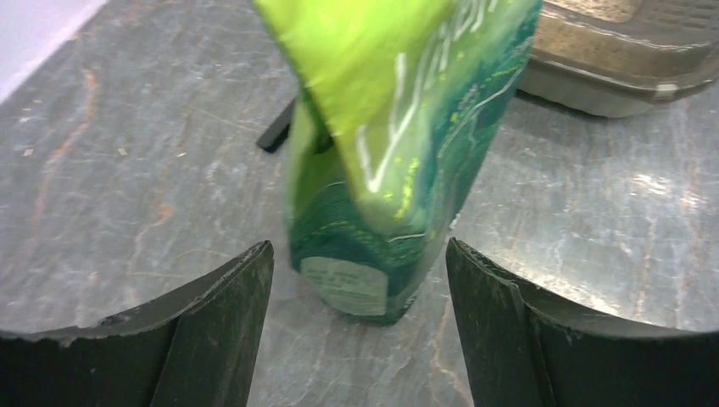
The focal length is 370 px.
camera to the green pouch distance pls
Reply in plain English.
Relative to the camera, the green pouch sits at a depth of 119 mm.
